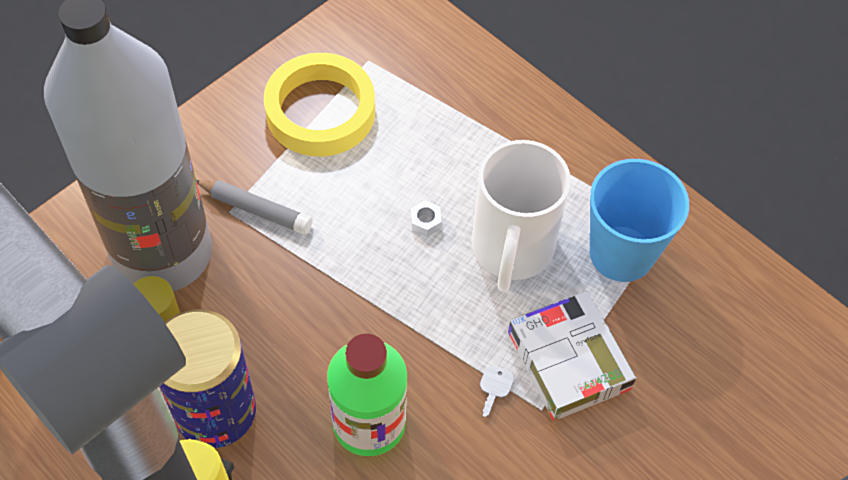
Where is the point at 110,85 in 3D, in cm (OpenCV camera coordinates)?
(-21.2, -10.4, 80.5)

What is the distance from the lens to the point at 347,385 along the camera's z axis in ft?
2.848

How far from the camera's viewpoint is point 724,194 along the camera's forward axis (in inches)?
77.51

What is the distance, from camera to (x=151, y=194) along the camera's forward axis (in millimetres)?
897

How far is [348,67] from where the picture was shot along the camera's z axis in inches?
44.05

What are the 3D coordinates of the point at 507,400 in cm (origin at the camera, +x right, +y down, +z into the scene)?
(6.9, 13.2, 98.0)

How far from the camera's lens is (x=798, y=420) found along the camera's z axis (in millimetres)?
977

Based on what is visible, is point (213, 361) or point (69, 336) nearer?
point (69, 336)

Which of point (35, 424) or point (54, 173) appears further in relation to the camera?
point (54, 173)

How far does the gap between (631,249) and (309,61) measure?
0.361 m

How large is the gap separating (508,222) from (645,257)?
0.401 ft

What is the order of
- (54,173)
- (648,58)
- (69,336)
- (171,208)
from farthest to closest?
(648,58), (54,173), (171,208), (69,336)

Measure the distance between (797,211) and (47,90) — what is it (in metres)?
1.426

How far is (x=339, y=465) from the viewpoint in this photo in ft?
3.111

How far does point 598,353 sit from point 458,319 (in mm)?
123

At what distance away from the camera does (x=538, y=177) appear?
3.333 ft

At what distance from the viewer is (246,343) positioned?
1.001 m
